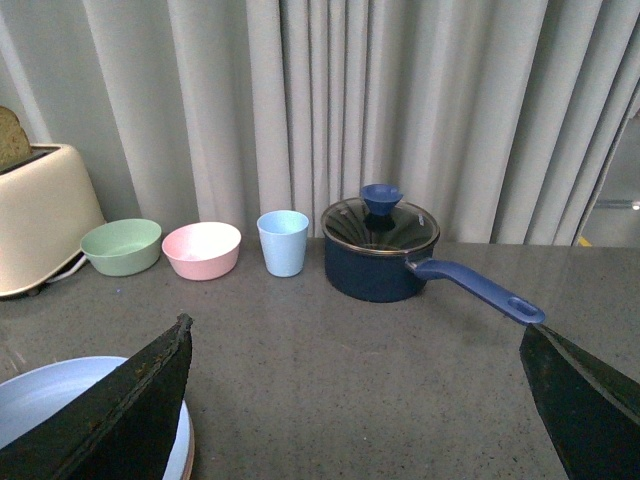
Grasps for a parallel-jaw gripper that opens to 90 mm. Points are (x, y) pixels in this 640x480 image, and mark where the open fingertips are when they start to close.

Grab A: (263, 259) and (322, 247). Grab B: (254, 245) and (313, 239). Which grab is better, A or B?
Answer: B

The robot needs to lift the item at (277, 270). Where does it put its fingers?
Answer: [[254, 239], [312, 237]]

